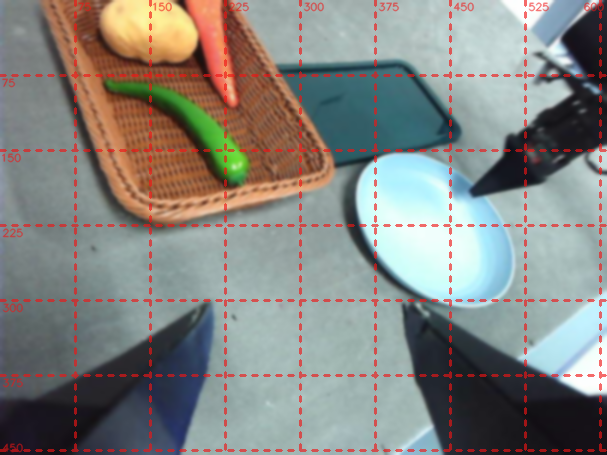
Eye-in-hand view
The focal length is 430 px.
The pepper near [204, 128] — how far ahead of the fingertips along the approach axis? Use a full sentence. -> The along-axis distance from the fingertips to the pepper near [204, 128] works out to 28.8 centimeters.
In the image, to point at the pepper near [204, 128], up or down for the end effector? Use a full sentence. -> To line up on the pepper near [204, 128], the camera view shows the gripper should go up.
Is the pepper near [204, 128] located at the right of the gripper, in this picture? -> no
